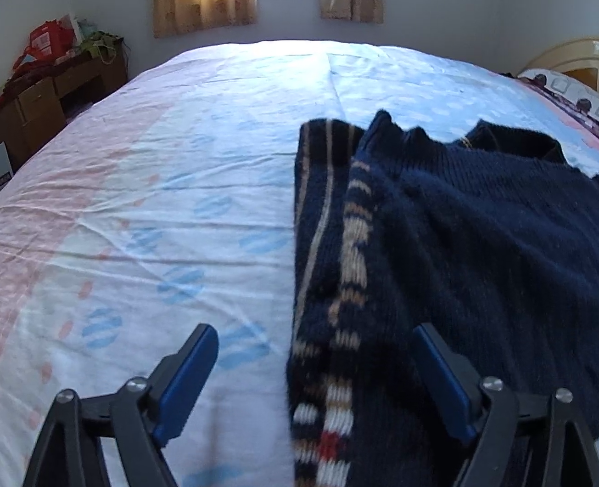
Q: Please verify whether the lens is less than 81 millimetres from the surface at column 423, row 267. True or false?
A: False
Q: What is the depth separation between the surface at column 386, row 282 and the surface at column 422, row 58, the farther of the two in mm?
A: 667 millimetres
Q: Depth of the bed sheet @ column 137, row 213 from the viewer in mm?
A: 196 millimetres
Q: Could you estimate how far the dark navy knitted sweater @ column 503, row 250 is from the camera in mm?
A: 120 millimetres
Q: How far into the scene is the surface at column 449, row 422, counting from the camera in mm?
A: 65 millimetres
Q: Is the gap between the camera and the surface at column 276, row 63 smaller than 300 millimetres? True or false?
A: False
